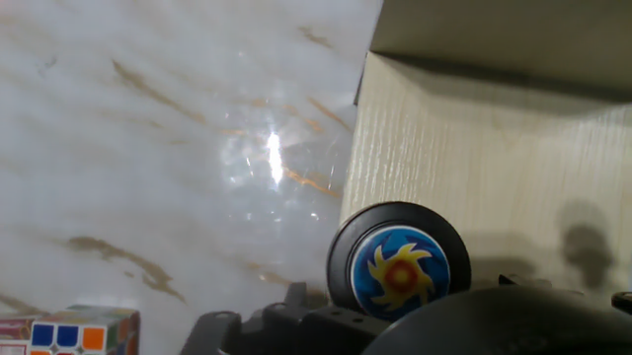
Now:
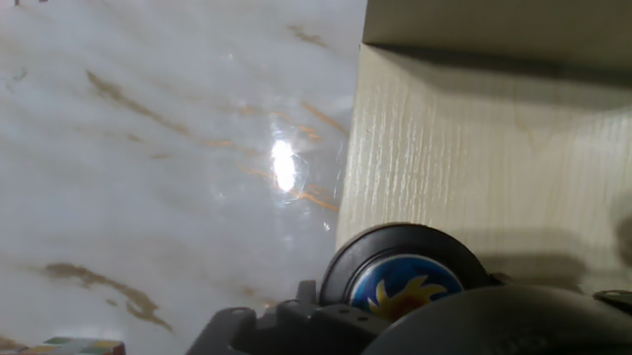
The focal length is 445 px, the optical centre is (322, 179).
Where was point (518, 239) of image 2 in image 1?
[491, 219]
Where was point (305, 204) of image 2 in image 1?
[307, 189]
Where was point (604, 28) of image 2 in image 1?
[565, 49]
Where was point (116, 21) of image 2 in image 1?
[139, 16]
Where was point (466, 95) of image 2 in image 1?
[453, 98]
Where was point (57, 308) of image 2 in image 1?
[78, 275]
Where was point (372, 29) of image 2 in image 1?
[381, 38]
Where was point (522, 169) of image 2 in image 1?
[497, 161]
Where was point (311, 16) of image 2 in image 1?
[318, 20]
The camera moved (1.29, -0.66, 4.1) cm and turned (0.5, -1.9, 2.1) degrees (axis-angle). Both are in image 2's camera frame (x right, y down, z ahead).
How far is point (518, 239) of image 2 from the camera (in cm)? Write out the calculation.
Match in image 1: (491, 219)
Lens distortion: small
With the camera's turn undone = (491, 219) rotated by (-0.5, 1.9, -2.1) degrees = (510, 217)
Parallax in y = 217 − 239 = -22 px
Pixels from centre = 217 − 179 = 38 px
Depth = (focal length × move down − pixels from centre × move ahead) ÷ parallax = (445 × (-0.66) − 38 × 4.1) ÷ (-22) = (-293.7 − 155.8) ÷ (-22) = -449.5 ÷ (-22) = 20.4 cm
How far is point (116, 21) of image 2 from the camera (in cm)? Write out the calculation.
Match in image 1: (139, 16)
Lens distortion: small
With the camera's turn undone = (139, 16) rotated by (-0.5, 1.9, -2.1) degrees = (151, 29)
Parallax in x = 151 − 116 = 35 px
Pixels from centre = 151 − 322 = -171 px
Depth = (focal length × move right − pixels from centre × move ahead) ÷ parallax = (445 × 1.29 − (-171) × 4.1) ÷ 35 = (574.05 − (-701.1)) ÷ 35 = 1275.15 ÷ 35 = 36.4 cm
